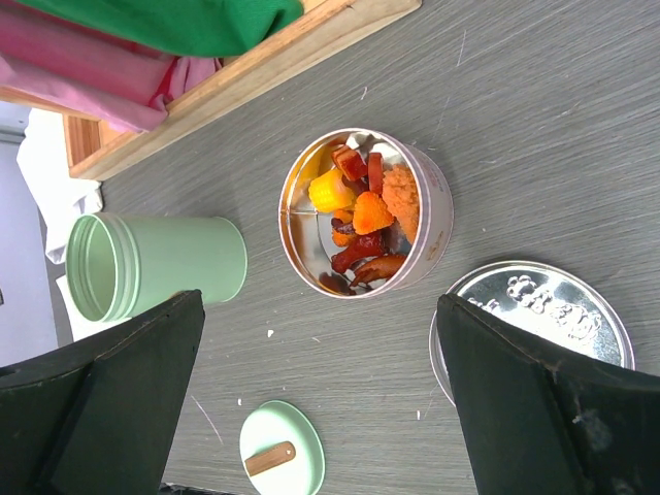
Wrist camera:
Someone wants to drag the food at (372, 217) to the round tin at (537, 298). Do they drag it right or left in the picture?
right
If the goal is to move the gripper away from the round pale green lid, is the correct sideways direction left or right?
right
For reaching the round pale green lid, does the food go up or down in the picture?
down
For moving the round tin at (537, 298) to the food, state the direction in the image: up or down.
up
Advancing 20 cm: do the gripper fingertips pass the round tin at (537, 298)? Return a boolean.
true
